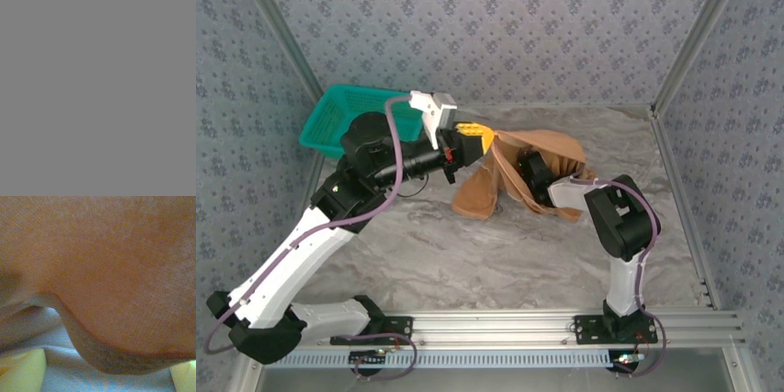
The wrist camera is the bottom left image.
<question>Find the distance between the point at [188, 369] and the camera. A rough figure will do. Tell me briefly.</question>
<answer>The depth is 7 centimeters.</answer>
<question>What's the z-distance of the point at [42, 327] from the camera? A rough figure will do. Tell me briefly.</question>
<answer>It's 10 centimeters away.</answer>
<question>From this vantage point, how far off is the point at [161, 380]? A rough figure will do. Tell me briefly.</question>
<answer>About 9 centimeters.</answer>
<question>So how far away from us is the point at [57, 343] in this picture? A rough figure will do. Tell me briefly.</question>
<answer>Roughly 10 centimeters.</answer>
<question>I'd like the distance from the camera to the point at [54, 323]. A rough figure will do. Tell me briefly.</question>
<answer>I'd estimate 11 centimeters.</answer>
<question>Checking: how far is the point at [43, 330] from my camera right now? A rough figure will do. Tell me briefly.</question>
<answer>Close to 10 centimeters.</answer>
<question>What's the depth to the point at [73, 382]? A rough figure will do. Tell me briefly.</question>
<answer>It's about 9 centimeters away.</answer>
